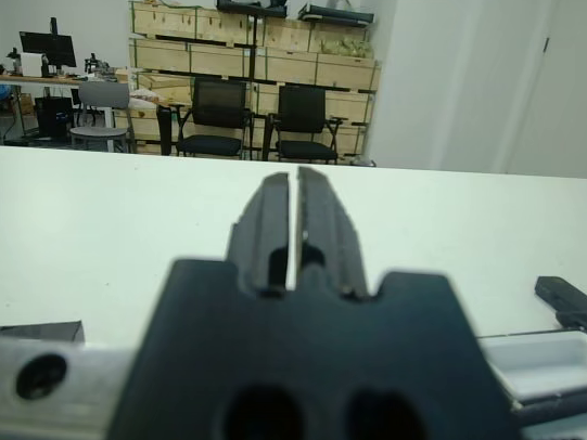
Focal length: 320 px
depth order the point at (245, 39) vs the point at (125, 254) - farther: the point at (245, 39)
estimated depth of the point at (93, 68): 7.8 ft
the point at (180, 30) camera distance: 6.6 ft
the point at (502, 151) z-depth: 7.9 ft
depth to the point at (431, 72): 7.2 ft
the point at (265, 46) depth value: 7.1 ft
